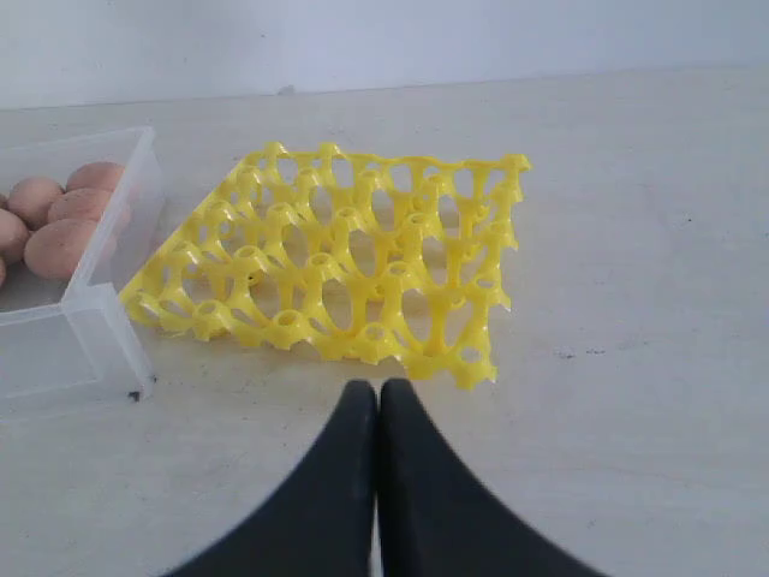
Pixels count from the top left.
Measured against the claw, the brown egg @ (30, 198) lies left.
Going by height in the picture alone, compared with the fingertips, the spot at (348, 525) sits lower.
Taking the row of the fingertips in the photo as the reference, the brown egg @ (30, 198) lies above it.
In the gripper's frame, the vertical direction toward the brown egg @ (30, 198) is down.
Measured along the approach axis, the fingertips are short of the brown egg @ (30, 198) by 35.4 cm.
